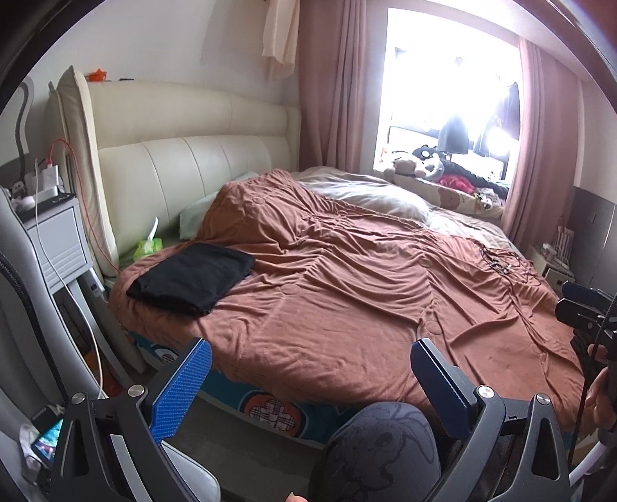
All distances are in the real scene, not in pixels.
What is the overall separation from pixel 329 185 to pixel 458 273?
92.0 centimetres

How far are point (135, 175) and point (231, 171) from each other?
0.55 meters

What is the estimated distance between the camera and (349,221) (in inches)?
45.32

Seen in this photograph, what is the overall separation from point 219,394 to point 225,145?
42.35 inches

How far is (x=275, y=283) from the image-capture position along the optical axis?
638mm

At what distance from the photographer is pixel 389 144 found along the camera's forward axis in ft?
7.57

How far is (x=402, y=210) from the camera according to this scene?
1.26 m

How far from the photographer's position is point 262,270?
0.69 meters

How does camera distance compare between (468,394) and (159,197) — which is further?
(159,197)

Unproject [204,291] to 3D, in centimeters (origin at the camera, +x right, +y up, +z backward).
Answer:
(-24.2, -9.0, -51.4)

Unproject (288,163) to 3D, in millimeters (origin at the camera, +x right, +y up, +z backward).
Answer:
(-152, 679, -1769)

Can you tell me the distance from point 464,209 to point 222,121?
186.9 cm

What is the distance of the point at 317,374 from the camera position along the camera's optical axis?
0.39 meters

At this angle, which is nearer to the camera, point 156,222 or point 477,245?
point 156,222

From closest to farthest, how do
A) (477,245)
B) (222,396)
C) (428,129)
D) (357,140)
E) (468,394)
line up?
(468,394), (222,396), (477,245), (357,140), (428,129)

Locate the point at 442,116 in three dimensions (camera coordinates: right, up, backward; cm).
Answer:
(132.7, 137.1, -186.2)

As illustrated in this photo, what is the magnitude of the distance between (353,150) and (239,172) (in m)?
0.97

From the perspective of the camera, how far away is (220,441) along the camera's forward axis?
0.55m

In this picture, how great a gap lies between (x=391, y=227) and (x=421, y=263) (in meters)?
0.34

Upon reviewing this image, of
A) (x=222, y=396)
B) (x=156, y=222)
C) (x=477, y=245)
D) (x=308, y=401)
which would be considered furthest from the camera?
(x=477, y=245)

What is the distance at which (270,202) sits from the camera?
905 millimetres

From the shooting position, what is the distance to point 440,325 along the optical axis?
0.53m

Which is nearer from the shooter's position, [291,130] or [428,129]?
[291,130]
